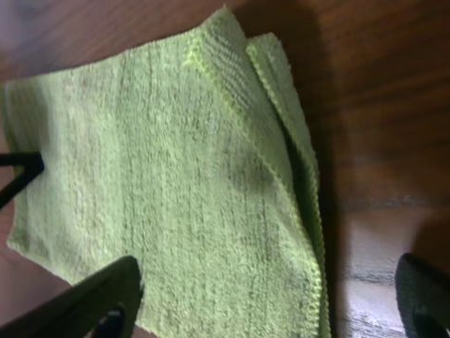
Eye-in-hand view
the green cloth at column 165, row 128 depth along approach from the jaw tips: 8 cm.
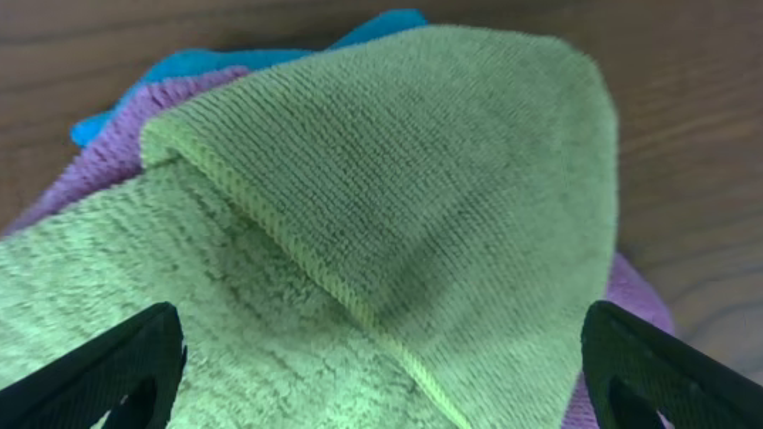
the cloth at column 191, row 61 depth along approach from the jaw tips: 10 cm.
